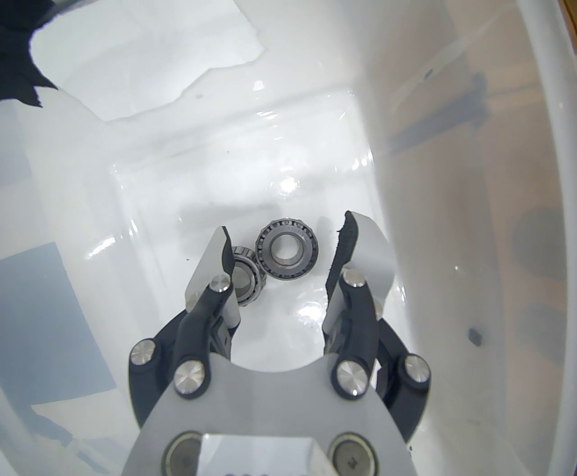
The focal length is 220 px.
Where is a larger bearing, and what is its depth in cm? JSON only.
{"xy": [287, 250], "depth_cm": 13.8}
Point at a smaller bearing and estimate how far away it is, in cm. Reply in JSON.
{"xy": [243, 275], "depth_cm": 13.0}
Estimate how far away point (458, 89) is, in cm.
7.5
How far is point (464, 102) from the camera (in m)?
0.07
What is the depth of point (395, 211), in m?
0.14
